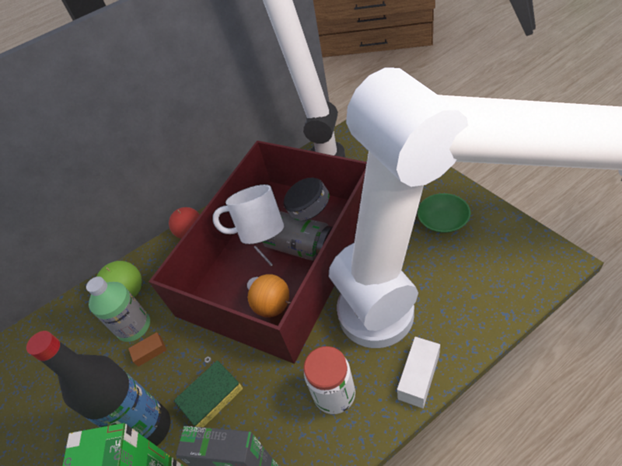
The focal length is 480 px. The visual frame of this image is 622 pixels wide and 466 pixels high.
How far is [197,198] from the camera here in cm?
127.9

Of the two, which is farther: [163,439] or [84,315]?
[84,315]

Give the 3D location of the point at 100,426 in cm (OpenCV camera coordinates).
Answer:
(-29.3, 26.9, 67.4)

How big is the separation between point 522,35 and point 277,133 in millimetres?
1752

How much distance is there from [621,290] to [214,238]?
126.2 centimetres

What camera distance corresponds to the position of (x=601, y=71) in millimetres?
2143

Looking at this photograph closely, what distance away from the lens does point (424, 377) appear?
72.6 cm

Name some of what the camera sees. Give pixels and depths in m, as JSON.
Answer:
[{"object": "block", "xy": [418, 372], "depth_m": 0.732}, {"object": "bottle", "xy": [101, 389], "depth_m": 0.625}, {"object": "jar", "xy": [299, 237], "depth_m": 0.898}, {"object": "sponge", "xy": [208, 394], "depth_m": 0.778}]

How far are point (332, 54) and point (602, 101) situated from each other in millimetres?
1298

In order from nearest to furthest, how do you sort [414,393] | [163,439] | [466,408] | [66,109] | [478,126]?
[478,126]
[414,393]
[163,439]
[66,109]
[466,408]

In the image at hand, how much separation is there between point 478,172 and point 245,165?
1189 mm

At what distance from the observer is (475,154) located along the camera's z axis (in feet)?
1.857

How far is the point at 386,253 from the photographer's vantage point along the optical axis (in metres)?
0.672

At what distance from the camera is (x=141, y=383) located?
0.842 m

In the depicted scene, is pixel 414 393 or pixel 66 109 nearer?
pixel 414 393

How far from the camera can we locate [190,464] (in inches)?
23.71

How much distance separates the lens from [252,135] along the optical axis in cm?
127.0

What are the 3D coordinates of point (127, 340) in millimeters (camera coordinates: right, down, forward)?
(-340, 200, 897)
